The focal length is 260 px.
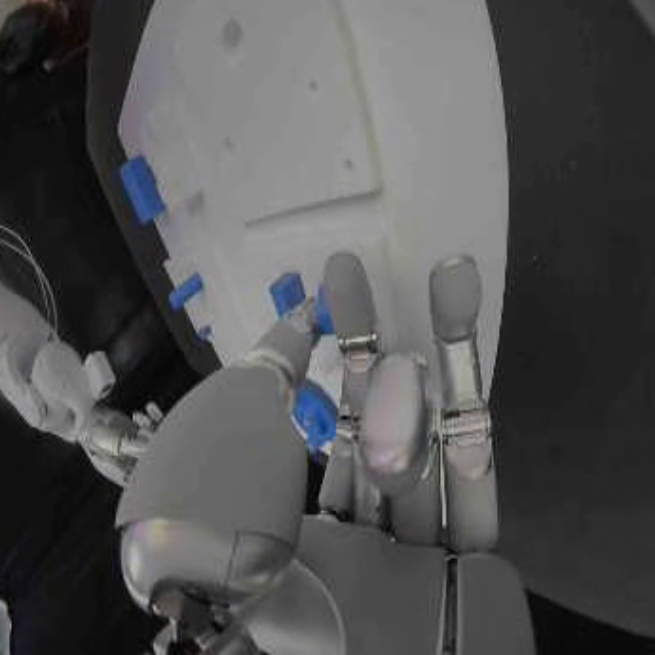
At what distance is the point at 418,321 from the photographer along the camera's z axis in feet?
0.426

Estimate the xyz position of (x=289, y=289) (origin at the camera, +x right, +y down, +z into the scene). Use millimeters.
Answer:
(-22, -17, 146)

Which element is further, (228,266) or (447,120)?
(228,266)

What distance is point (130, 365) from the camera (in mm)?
989

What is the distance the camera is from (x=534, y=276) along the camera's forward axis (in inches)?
3.48

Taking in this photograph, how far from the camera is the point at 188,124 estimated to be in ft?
0.495

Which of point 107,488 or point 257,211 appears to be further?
point 107,488

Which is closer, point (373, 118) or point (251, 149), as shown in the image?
point (373, 118)

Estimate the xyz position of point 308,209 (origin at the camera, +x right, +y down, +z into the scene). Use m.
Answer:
(-0.010, -0.052, 0.139)

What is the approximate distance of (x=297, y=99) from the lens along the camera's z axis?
10.2cm

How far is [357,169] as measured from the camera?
10.4 centimetres

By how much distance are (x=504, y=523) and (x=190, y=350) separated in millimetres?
608

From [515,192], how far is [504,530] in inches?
8.34

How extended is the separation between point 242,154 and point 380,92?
84 millimetres

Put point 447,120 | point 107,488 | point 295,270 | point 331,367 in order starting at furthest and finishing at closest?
point 107,488 → point 331,367 → point 295,270 → point 447,120

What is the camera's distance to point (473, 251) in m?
0.099

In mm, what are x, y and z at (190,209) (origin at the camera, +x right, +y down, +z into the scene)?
(-126, -92, 215)

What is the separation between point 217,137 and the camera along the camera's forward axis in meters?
0.141

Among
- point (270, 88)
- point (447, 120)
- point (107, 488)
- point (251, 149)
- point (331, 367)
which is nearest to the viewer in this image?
point (447, 120)

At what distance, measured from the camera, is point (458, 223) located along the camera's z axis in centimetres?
9.8

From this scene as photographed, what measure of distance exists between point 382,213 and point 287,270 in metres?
0.071

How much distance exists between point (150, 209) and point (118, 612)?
1.025m

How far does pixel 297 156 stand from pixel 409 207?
0.184ft
